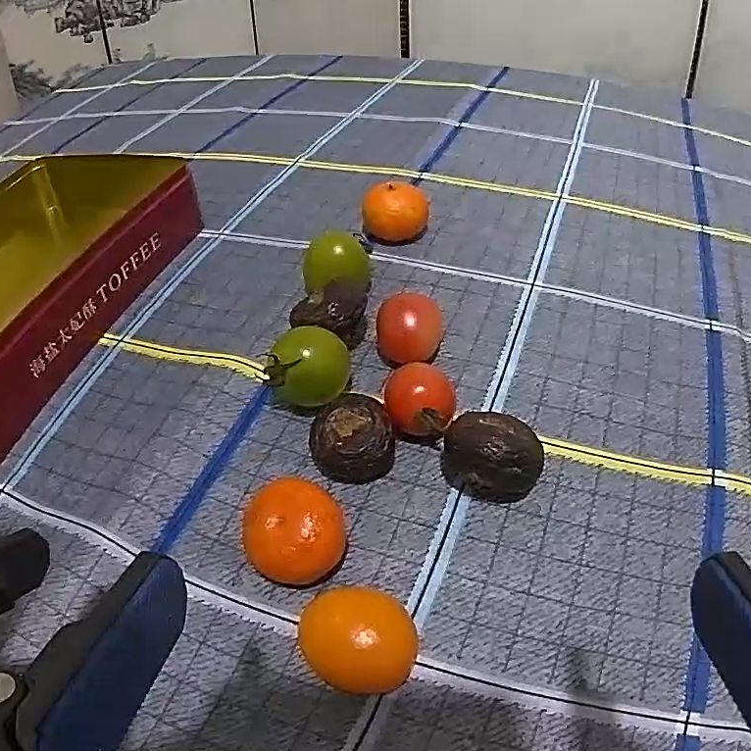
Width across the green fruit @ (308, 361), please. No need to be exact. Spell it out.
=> Four centimetres.
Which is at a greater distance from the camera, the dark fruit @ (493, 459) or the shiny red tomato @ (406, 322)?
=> The shiny red tomato.
